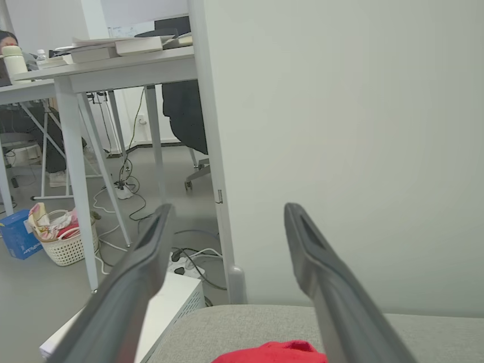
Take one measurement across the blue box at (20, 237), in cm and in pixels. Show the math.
Physical size ≈ 21.2 cm
Opposite edges: (11, 215), (29, 256)
Apparent size = √((29 − 11)² + (256 − 215)²) = 45 px
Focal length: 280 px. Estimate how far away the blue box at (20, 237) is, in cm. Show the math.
Distance from the camera = focal length × physical size / apparent size = 280 × 21.2 / 45 = 131.9 cm
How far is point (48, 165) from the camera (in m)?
2.091
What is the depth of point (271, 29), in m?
0.441
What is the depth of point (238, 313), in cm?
41.9
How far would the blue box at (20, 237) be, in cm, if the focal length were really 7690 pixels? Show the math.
Distance from the camera = focal length × physical size / apparent size = 7690 × 21.2 / 45 = 3622.8 cm
